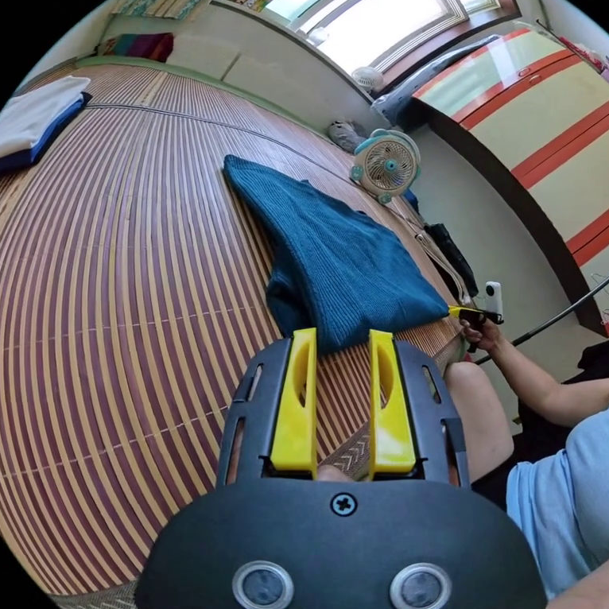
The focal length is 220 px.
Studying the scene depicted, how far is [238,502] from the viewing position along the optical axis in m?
0.042

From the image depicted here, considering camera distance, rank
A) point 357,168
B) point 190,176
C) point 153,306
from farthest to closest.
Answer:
point 357,168 → point 190,176 → point 153,306

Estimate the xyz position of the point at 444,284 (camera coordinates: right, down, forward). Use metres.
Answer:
(0.659, -0.114, 0.931)

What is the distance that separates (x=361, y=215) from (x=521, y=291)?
1.575 meters

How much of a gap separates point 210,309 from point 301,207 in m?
0.275

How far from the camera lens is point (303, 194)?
431mm

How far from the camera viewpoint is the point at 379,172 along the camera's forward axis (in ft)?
3.063

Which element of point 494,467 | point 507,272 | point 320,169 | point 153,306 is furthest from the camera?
point 507,272

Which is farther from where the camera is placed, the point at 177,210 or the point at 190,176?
the point at 190,176

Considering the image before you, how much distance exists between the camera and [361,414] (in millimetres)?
234

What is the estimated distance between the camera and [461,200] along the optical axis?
4.761 ft

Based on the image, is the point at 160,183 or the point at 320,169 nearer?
the point at 160,183

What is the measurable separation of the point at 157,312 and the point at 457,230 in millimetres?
2014

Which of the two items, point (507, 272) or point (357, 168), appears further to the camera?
point (507, 272)

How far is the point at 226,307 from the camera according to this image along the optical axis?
0.208 metres

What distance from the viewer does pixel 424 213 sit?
1691 mm

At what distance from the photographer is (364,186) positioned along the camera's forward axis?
981 millimetres

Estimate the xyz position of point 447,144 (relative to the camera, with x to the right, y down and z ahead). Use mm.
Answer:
(1159, -1457, 1417)

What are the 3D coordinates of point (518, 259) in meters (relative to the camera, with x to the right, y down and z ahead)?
(1.580, -0.405, 1.166)

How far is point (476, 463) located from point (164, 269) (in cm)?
70.8

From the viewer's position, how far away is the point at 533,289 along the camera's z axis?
1.095 meters

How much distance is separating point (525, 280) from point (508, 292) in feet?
0.555

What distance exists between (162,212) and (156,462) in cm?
23.9
